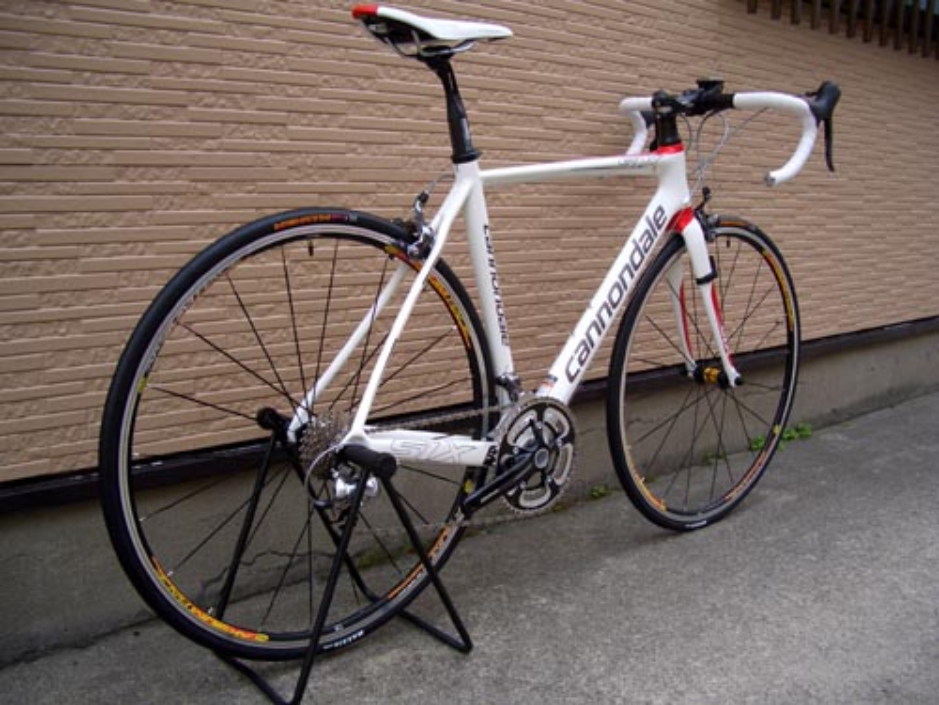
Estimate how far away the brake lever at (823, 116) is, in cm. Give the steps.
Endpoints: (810, 91), (834, 171)
True size ≈ 15.8 cm
Size in pixels = √((834 − 810)² + (171 − 91)²) = 84 px
Focal length ≈ 950 px
Distance = focal length × true size / size in pixels = 950 × 15.8 / 84 = 178.7 cm
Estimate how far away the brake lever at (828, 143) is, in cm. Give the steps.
Endpoints: (828, 116), (830, 172)
True size ≈ 10.7 cm
Size in pixels = √((830 − 828)² + (172 − 116)²) = 56 px
Distance = focal length × true size / size in pixels = 950 × 10.7 / 56 = 181.5 cm
